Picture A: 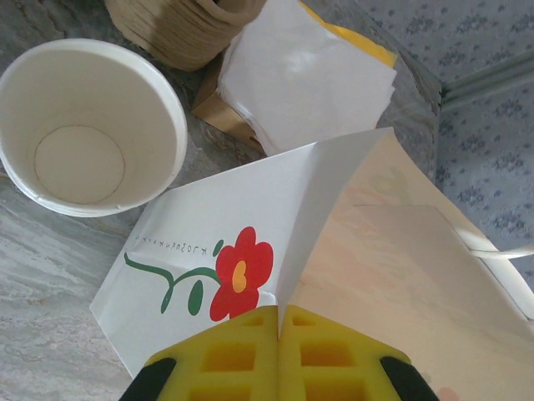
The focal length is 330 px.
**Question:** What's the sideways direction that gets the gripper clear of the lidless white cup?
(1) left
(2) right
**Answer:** 2

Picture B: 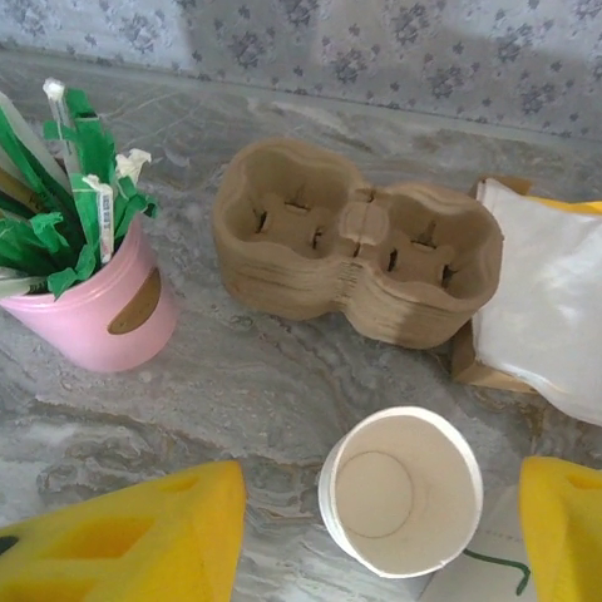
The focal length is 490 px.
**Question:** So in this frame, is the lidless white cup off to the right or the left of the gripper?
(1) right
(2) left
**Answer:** 1

